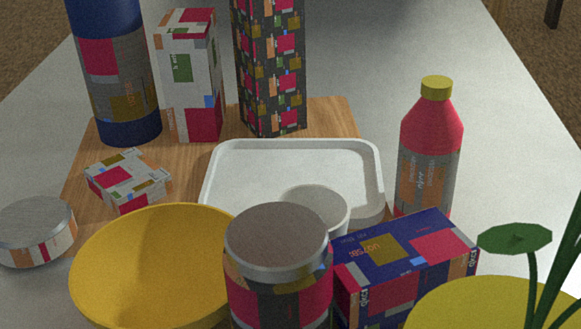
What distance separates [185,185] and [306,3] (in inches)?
26.93

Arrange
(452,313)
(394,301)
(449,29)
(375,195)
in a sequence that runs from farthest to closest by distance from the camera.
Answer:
1. (449,29)
2. (375,195)
3. (394,301)
4. (452,313)

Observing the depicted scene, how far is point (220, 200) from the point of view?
25.93 inches

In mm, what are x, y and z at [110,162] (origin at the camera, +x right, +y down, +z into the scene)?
(-219, -2, 690)

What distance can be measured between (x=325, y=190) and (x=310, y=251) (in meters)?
0.15

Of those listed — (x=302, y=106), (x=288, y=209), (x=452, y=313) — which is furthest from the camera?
(x=302, y=106)

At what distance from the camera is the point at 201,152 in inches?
29.58

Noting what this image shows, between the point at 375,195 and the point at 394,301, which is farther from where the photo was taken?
the point at 375,195

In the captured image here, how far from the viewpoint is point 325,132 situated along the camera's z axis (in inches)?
30.79

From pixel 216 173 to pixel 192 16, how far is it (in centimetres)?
20.7

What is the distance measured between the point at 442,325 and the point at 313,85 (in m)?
0.60

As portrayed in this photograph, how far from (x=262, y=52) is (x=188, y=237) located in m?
0.26

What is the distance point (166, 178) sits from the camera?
66.4 cm

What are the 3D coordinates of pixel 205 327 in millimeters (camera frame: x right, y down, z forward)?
(-69, 134, 464)

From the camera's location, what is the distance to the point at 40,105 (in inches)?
34.62

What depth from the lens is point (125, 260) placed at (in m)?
0.56

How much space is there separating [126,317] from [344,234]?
213 mm

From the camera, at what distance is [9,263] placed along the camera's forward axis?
22.57 inches

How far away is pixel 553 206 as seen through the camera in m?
0.63

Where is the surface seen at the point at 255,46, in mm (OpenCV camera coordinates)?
(-42, -144, 692)

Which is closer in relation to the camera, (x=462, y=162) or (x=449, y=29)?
(x=462, y=162)

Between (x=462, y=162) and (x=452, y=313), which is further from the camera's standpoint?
(x=462, y=162)

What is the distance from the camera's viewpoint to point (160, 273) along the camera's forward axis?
562 millimetres
